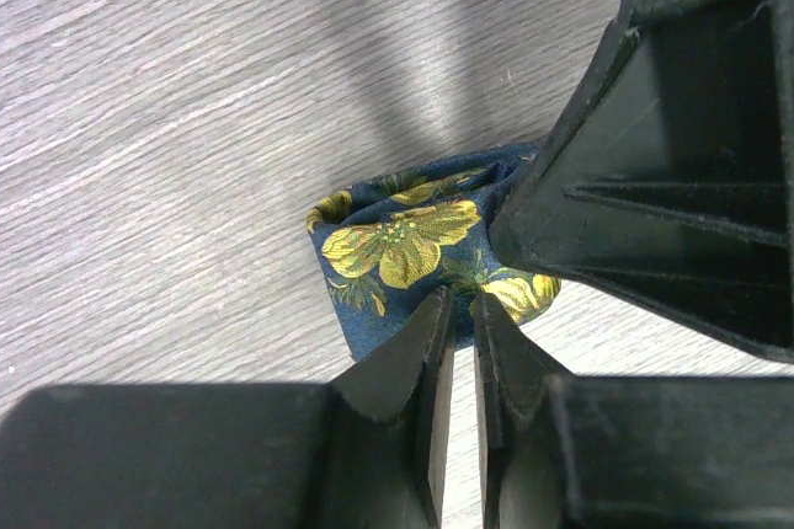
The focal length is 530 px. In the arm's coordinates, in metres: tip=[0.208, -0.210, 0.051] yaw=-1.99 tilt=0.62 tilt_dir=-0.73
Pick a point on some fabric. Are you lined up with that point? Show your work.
Fabric: pixel (399, 228)
Spot straight below the gripper: (439, 256)
Error right in the picture ~ -0.016 m
Error up in the picture ~ 0.022 m
Picture right, in the arm's axes = (cos(yaw), sin(yaw)) = (cos(-1.99), sin(-1.99)) = (-0.407, -0.913)
Picture up, in the arm's axes = (-sin(yaw), cos(yaw)) = (0.913, -0.407)
Move = error right * picture right + error up * picture up = -0.016 * (-0.407, -0.913) + 0.022 * (0.913, -0.407) = (0.027, 0.006) m
Target = tip + move = (0.208, -0.210) + (0.027, 0.006) = (0.235, -0.204) m
Length of the move = sqrt(0.027**2 + 0.006**2) = 0.028 m
Lined up (within 0.02 m)? 0.028 >= 0.02, so no
